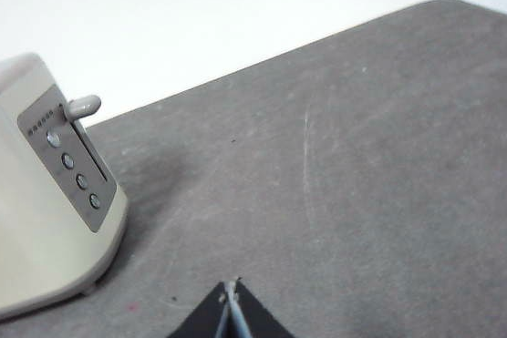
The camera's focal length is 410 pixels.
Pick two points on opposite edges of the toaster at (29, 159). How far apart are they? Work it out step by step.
Actual size ≈ 21.7 cm
Endpoints: (29, 54), (29, 310)
Apparent size = 310 - 54 = 256 px
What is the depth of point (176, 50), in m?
0.72
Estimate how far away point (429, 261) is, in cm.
26.7
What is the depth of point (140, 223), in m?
0.43
